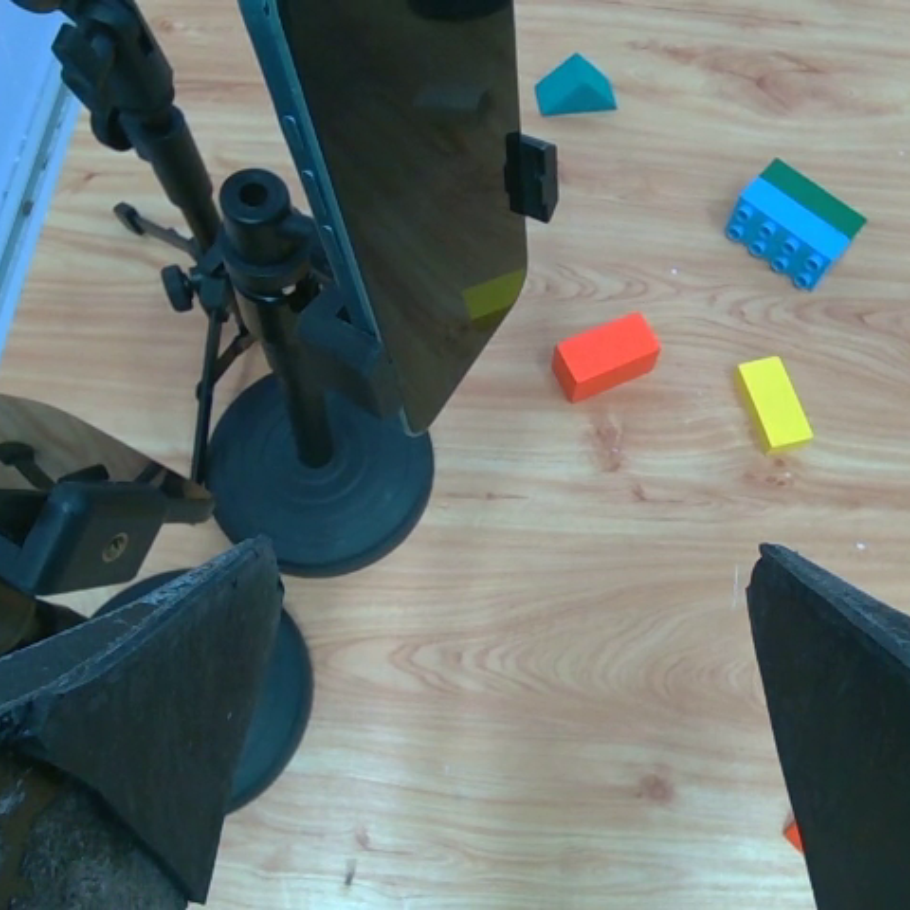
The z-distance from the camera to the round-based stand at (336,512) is 0.39 metres.
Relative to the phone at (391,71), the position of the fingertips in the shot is lower.
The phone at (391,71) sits 0.09 metres from the gripper's fingertips.
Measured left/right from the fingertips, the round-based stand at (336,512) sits 0.09 metres to the left.
